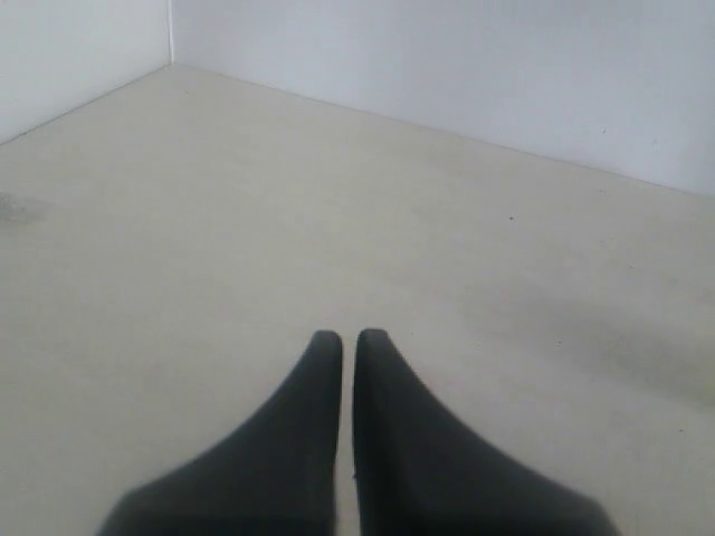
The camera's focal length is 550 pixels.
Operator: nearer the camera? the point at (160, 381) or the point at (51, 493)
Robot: point at (51, 493)
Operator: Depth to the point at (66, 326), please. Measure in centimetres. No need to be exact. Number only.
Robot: 35
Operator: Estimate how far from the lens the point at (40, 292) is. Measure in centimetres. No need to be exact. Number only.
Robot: 38
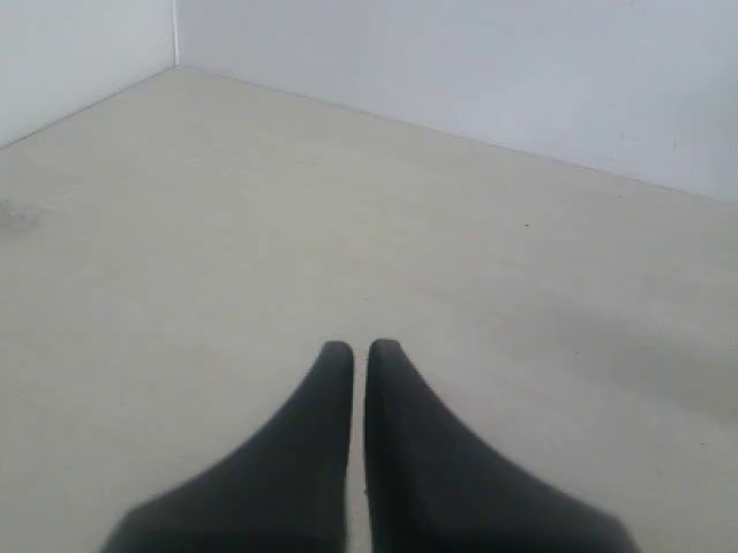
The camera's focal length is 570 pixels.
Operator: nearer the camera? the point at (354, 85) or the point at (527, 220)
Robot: point at (527, 220)
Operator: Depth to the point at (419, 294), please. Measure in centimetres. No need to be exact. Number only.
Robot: 43
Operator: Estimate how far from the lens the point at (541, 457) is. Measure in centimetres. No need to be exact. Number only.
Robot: 32
